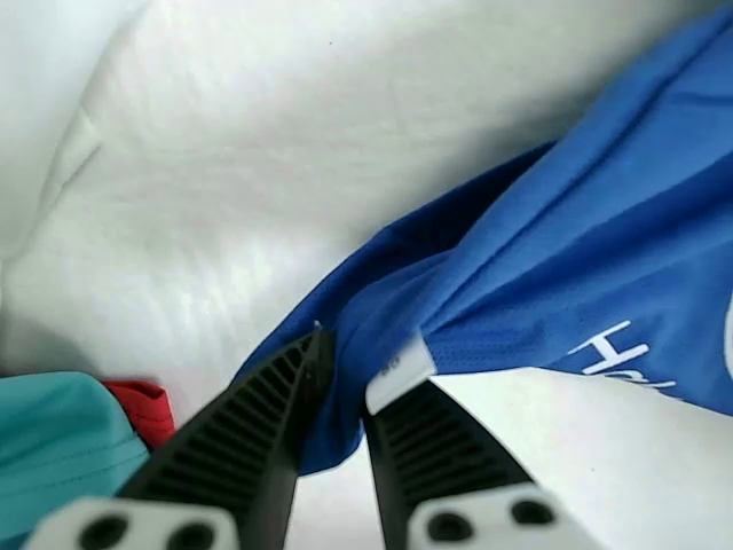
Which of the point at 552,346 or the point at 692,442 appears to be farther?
the point at 692,442

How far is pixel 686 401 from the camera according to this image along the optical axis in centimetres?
19.5

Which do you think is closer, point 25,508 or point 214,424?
point 214,424

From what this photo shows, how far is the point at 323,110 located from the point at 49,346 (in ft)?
0.434

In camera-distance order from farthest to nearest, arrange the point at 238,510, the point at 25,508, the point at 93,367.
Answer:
the point at 93,367 → the point at 25,508 → the point at 238,510

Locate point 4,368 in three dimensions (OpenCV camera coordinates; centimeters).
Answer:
(-13.6, 3.5, 19.4)

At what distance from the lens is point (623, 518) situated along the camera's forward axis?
226mm

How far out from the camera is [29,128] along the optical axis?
15.7cm

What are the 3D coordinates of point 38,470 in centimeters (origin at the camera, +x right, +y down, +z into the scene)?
(-9.9, 5.9, 15.7)

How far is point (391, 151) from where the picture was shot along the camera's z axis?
6.33 inches

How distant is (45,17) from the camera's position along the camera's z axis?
145 millimetres

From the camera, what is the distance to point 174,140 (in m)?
0.159

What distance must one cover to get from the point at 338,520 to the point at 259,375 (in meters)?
0.144

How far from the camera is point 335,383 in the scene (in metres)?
0.124

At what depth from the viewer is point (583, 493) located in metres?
0.220

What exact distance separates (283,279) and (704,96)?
13.4cm

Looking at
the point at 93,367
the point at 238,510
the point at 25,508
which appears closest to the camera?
the point at 238,510

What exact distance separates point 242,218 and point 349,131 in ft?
0.149

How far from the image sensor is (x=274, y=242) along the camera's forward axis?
17.3cm

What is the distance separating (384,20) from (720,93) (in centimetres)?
9.2

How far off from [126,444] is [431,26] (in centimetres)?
16.4

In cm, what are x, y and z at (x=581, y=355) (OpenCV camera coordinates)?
(7.4, 2.8, 17.9)

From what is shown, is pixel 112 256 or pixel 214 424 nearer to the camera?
pixel 214 424
